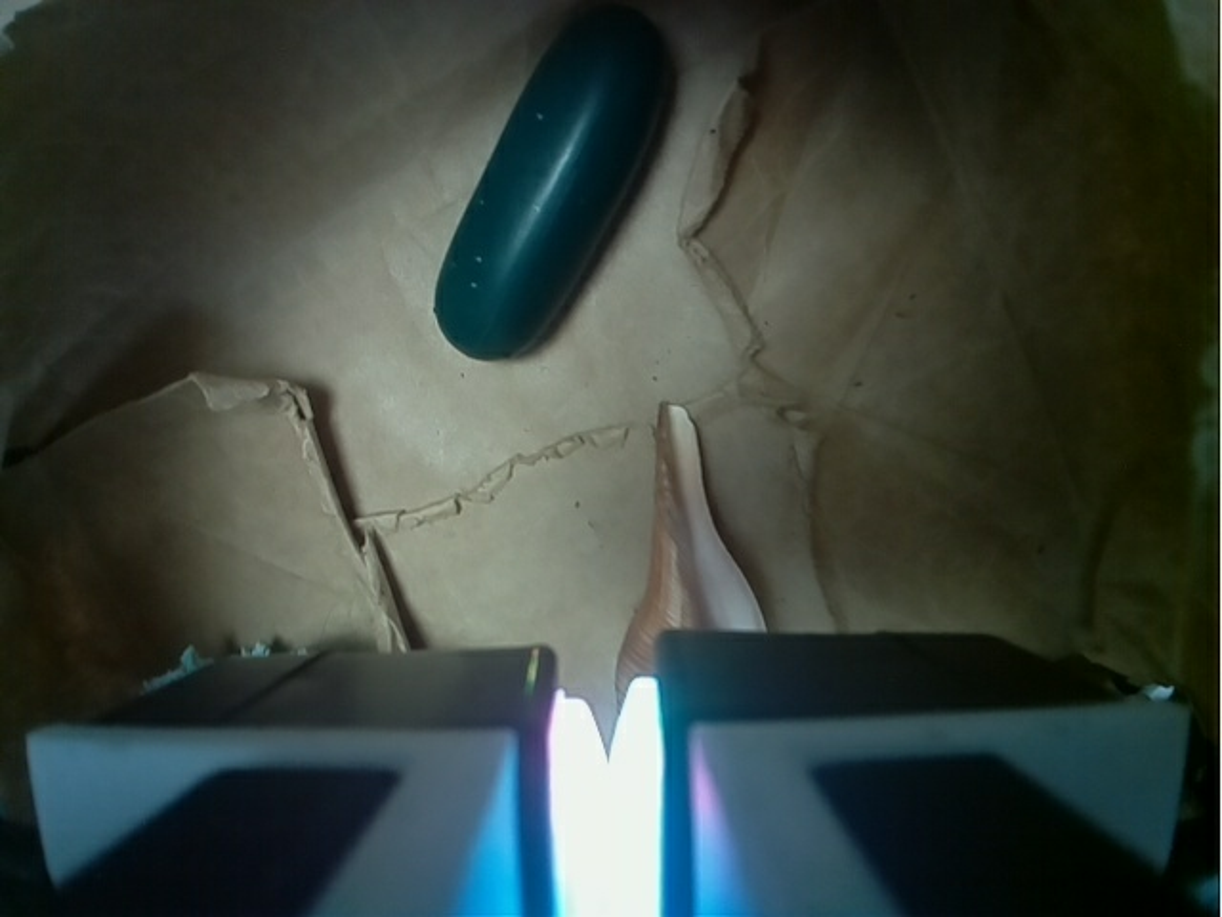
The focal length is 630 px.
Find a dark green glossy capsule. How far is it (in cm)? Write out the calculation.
Position in the image: (575, 144)
Edge pixels: (492, 153), (615, 215)
Size in the image = sqrt((615 - 492)^2 + (215 - 153)^2) = 138 px
Real size ≈ 2.6 cm
Depth = focal length * real size / size in the image = 630 * 2.6 / 138 = 11.9 cm
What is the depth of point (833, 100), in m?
0.115
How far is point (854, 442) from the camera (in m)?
0.137
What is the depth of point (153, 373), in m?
0.155
